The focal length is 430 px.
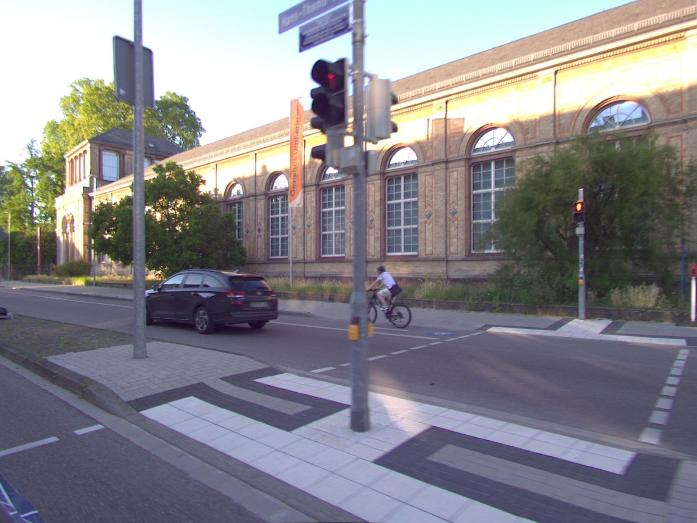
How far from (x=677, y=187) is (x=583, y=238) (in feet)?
9.80

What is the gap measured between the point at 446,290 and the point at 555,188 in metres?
4.76

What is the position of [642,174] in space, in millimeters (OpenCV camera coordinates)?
(8105, -2318, 12194)

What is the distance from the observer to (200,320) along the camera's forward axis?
9.85 m

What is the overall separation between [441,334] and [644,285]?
8.16 meters

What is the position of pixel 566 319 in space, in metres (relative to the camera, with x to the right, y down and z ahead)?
(6.04, 1.56, 12.21)

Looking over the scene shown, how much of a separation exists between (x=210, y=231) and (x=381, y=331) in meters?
18.9

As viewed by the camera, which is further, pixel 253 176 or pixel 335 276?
pixel 253 176

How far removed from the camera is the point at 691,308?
11825 mm

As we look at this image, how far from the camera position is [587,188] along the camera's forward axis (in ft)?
41.1

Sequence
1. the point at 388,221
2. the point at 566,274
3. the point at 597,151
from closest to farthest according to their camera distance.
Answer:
the point at 597,151
the point at 566,274
the point at 388,221

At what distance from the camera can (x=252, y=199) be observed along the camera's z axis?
30720 mm

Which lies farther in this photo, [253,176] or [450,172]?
[253,176]

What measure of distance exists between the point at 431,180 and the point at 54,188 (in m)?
67.6

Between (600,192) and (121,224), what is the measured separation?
951 inches

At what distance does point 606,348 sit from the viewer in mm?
8503

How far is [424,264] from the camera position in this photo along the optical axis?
22.0m

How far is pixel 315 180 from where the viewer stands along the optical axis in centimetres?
2702

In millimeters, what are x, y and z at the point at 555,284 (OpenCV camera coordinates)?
(6333, 695, 13495)

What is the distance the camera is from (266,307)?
29.8ft

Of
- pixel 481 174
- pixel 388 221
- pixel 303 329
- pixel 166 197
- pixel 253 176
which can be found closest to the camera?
pixel 303 329

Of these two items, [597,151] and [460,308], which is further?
[460,308]

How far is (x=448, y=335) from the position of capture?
1039cm
